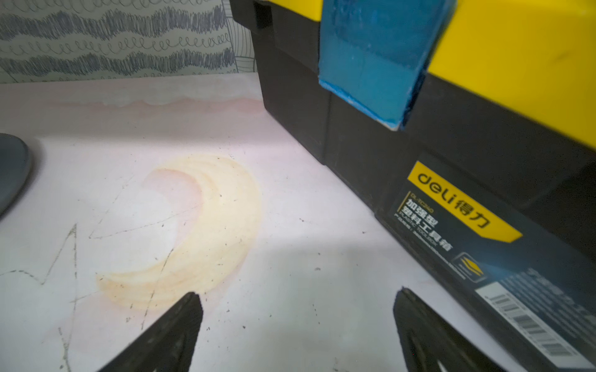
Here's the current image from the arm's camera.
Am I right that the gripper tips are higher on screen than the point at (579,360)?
Yes.
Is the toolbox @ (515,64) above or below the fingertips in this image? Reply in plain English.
The toolbox @ (515,64) appears above the fingertips in the image.
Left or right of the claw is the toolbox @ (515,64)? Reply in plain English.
With respect to the fingers, the toolbox @ (515,64) is located on the right.
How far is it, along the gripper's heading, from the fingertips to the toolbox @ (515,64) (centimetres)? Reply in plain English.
Looking down the gripper's axis, the fingertips are behind the toolbox @ (515,64) by 0.8cm.
